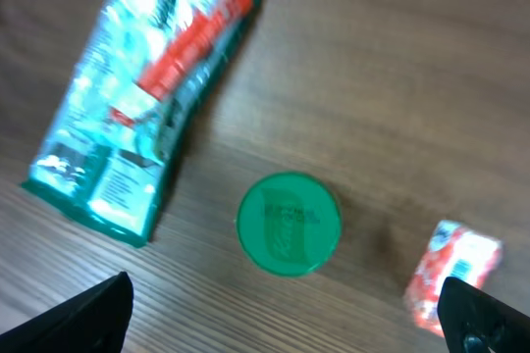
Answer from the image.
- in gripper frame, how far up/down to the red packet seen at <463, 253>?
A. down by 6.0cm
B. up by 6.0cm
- A. down by 6.0cm
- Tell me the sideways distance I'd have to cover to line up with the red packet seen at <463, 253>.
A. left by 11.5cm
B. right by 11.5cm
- B. right by 11.5cm
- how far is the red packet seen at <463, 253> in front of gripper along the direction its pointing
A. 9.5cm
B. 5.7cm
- A. 9.5cm
